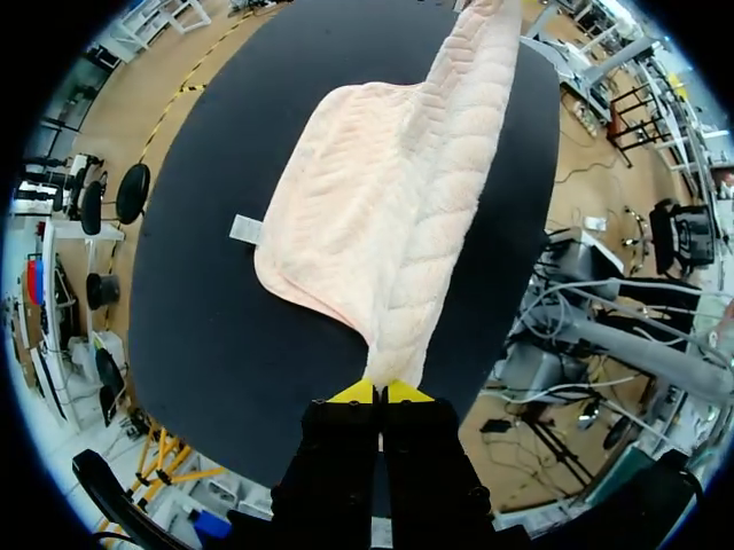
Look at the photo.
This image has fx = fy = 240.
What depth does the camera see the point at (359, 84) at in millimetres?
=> 282
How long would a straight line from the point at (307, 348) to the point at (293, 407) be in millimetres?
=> 106
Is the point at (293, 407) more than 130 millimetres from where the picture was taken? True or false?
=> true
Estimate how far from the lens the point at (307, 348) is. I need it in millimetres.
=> 314
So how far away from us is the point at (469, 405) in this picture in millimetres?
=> 335
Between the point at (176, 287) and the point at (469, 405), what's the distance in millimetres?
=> 511
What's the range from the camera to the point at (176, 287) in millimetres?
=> 295
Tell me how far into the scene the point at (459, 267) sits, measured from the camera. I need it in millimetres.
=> 314
